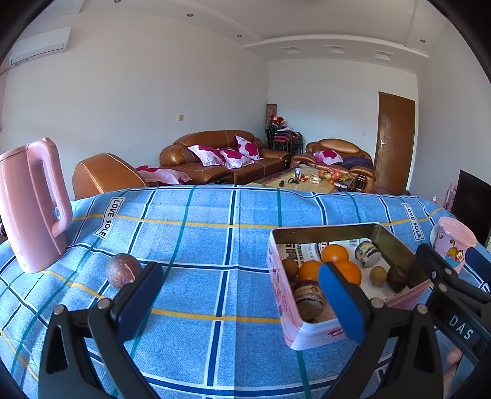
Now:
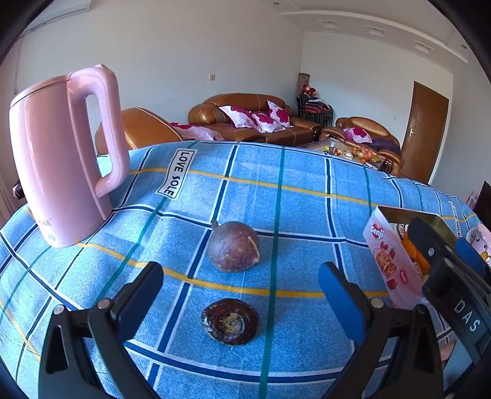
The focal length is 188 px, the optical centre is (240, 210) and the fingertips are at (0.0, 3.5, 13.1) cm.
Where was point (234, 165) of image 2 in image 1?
[150, 208]
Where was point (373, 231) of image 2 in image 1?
[269, 256]
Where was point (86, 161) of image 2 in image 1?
[44, 210]
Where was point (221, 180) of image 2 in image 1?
[138, 221]
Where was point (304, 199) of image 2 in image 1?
[205, 232]
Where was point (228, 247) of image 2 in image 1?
[112, 271]
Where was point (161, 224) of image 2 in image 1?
[91, 257]
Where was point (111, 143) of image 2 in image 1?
[57, 197]
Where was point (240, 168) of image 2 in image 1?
[154, 210]
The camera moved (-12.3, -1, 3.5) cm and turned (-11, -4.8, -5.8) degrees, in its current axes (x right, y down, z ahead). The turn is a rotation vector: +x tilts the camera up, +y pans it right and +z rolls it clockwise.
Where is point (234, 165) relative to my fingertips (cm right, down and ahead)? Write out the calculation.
Same point in image 1: (150, 208)
Lens distortion: too large to triangulate
Depth ≈ 27.9 cm
Right of the camera ≈ -0.8 cm
Down from the camera ≈ -6.8 cm
From the fingertips = (right, down, depth) − fingertips = (-0.8, -6.8, 27.9) − (0.0, 3.5, 13.1) = (-0.8, -10.3, 14.8) cm
Is that point where the fingertips would close? no
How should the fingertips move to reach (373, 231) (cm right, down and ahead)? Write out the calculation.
Same point in image 1: (269, 256)
Lens distortion: too large to triangulate
Depth ≈ 20.0 cm
Right of the camera ≈ 17.6 cm
Down from the camera ≈ 2.8 cm
From the fingertips = (right, down, depth) − fingertips = (17.6, 2.8, 20.0) − (0.0, 3.5, 13.1) = (17.6, -0.7, 6.9) cm
Is that point where the fingertips would close? no
